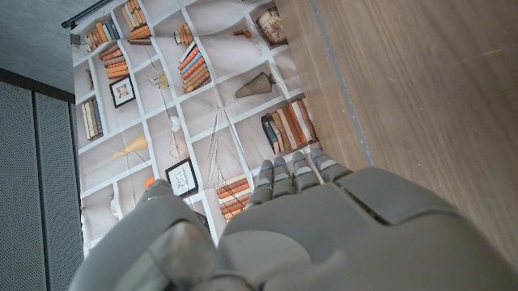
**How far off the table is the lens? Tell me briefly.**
It's 130 millimeters up.

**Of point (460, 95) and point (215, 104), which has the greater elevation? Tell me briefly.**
It's point (215, 104).

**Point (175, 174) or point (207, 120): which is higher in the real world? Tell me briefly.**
It's point (175, 174).

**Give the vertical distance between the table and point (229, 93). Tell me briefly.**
It's 234 millimeters up.

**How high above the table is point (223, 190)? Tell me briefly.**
It's 322 millimeters up.

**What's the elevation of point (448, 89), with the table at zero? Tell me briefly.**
Its height is 0 millimeters.

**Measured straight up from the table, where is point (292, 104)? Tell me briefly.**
Its height is 45 millimeters.

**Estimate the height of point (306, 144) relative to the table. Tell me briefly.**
It's 41 millimeters up.

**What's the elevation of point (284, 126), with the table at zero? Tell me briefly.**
Its height is 89 millimeters.

